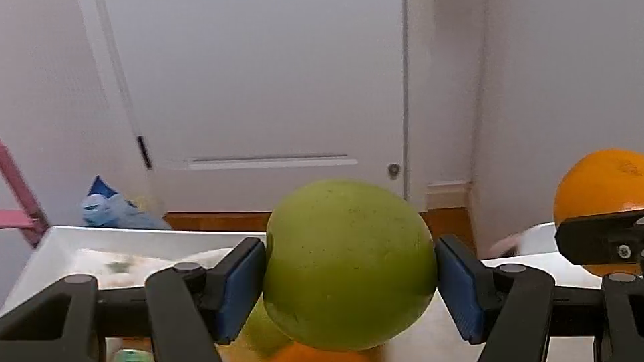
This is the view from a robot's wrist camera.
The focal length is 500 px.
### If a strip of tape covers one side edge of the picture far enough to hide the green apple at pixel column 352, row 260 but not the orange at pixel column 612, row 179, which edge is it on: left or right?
left

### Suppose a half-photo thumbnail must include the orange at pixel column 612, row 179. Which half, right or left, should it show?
right

